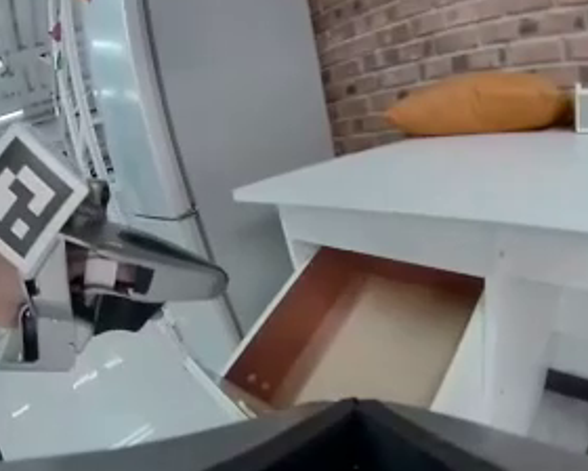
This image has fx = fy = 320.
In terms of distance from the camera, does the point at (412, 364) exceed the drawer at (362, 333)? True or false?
False.

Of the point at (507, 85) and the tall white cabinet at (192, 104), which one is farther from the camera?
tall white cabinet at (192, 104)

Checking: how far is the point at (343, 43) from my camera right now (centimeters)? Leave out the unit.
89.9

